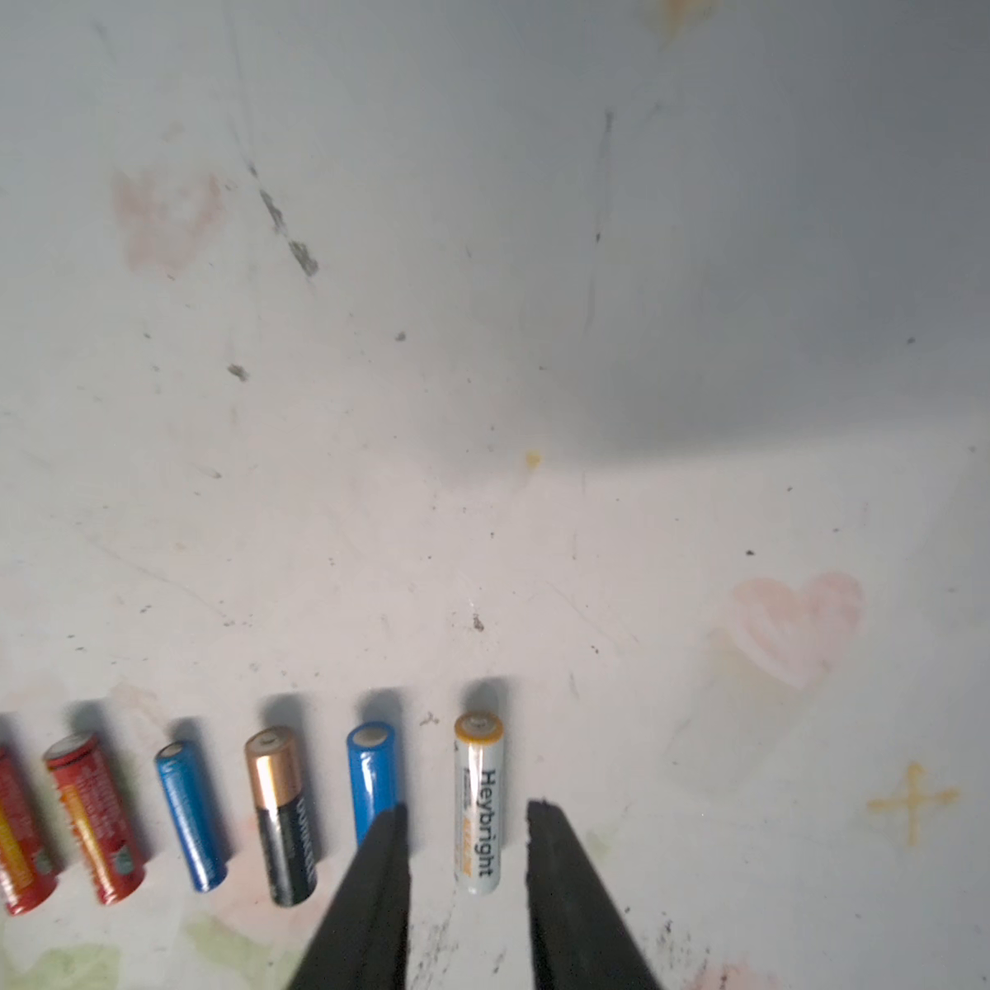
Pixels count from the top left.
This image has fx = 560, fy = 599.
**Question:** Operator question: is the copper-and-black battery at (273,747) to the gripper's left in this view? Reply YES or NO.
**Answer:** YES

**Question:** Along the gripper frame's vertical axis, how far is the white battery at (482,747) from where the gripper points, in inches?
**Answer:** down: 1.4 inches

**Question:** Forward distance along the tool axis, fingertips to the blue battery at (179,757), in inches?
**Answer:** roughly 2.1 inches

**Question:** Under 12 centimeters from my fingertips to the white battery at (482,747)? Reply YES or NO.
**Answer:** YES

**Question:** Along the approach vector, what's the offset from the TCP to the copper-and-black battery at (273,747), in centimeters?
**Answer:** roughly 5.0 centimeters

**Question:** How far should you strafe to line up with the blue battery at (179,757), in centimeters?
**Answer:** left: 8.0 centimeters

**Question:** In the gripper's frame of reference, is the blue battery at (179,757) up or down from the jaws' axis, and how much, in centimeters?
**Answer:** down: 4.7 centimeters

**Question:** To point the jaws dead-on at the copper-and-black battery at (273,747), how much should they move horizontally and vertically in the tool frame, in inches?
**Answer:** left: 2.0 inches, then down: 1.6 inches

